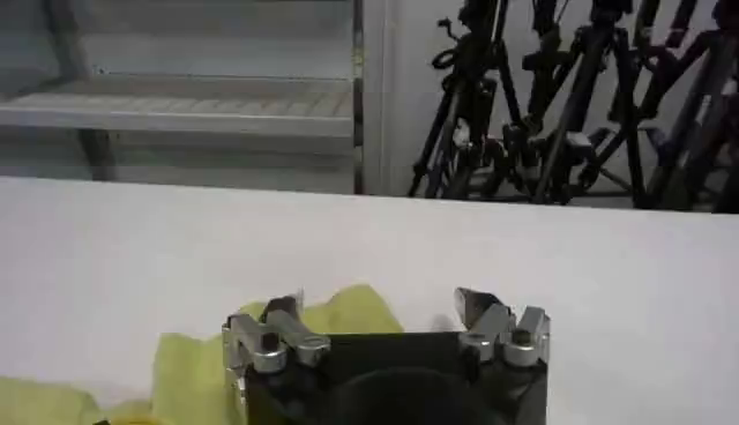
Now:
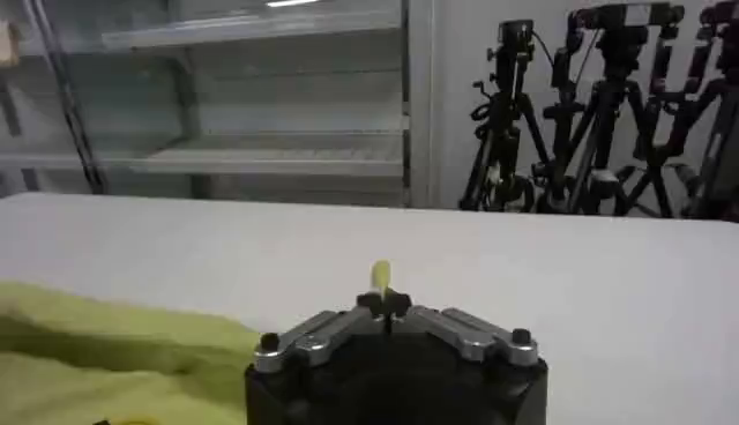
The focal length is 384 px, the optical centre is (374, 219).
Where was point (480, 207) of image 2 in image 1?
[443, 178]
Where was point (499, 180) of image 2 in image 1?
[468, 144]
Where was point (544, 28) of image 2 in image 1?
out of view
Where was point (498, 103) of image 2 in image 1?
[469, 47]
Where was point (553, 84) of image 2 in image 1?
[535, 28]
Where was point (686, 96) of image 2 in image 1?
[667, 51]
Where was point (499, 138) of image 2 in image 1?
[470, 91]
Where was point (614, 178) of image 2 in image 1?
[588, 142]
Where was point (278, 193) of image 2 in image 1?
[199, 153]
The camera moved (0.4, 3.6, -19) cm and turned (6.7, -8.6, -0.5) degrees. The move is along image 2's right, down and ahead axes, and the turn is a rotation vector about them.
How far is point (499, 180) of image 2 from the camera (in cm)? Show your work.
In image 1: (468, 144)
Lens distortion: small
Corrected for the turn = (468, 144) rotated by (-6.7, 8.6, 0.5) degrees = (530, 188)
Disparity in x = 530 - 499 = 31 px
Pixels from centre = 530 - 374 = 156 px
Depth = (focal length * move right - pixels from centre * move ahead) / disparity = (384 * 0.4 - 156 * (-19)) / 31 = (153.6 - (-2964)) / 31 = 3117.6 / 31 = 100.6 cm
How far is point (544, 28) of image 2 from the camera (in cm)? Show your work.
In image 1: out of view, so can't triangulate
Depth ~ 127.7 cm
